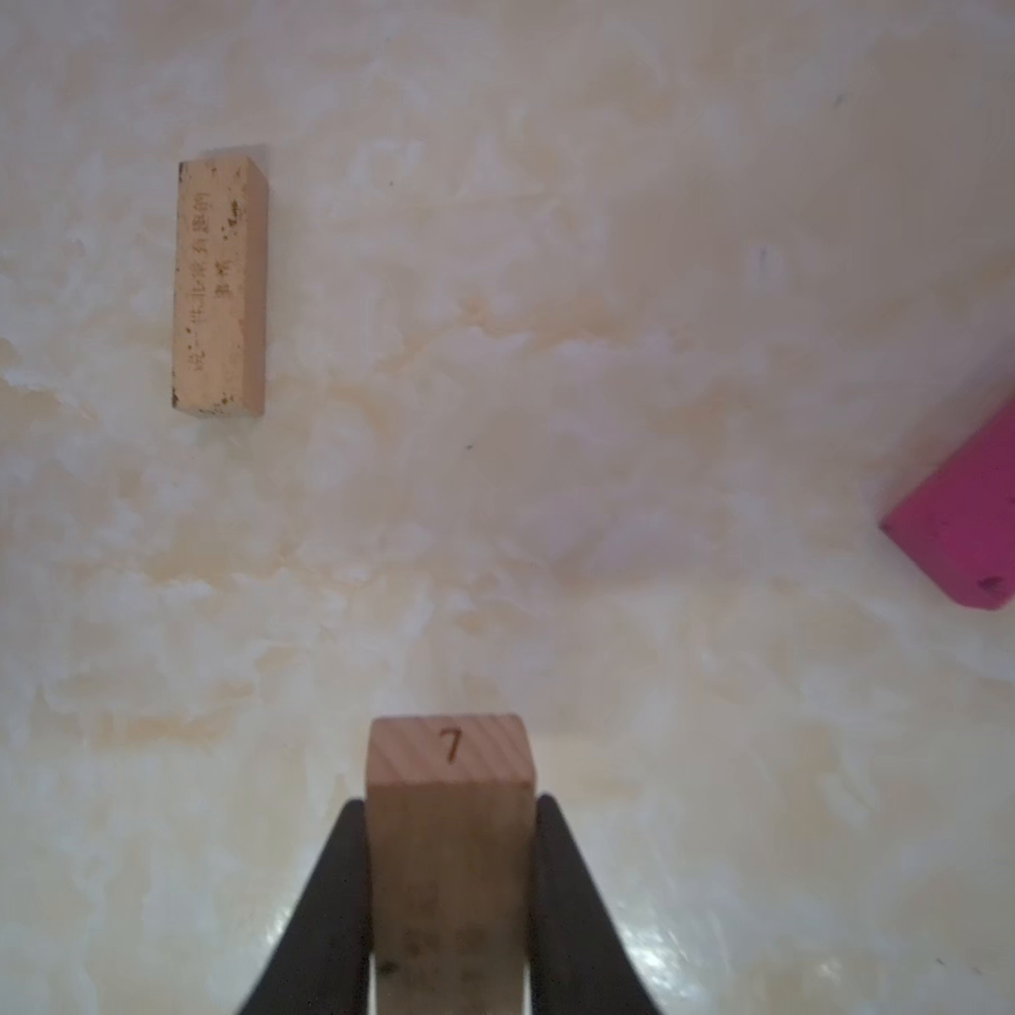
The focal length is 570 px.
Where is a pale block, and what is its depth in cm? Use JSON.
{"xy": [218, 347], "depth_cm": 18.0}
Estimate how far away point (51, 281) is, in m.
0.21
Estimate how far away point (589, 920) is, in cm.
6.8
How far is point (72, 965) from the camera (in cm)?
19.3
